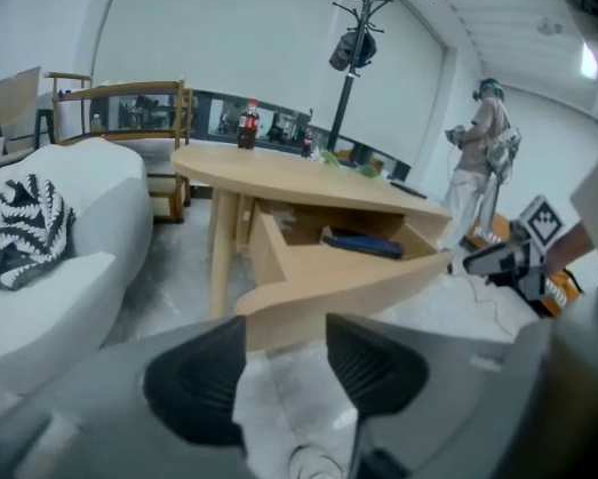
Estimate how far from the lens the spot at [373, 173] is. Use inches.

25.7 in

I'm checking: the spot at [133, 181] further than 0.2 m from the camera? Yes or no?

yes

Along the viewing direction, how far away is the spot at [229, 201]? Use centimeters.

23.6 cm

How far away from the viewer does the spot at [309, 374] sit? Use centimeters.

40.5 cm

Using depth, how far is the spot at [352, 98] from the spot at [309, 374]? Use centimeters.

187.4 cm

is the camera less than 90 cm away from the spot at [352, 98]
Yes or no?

no

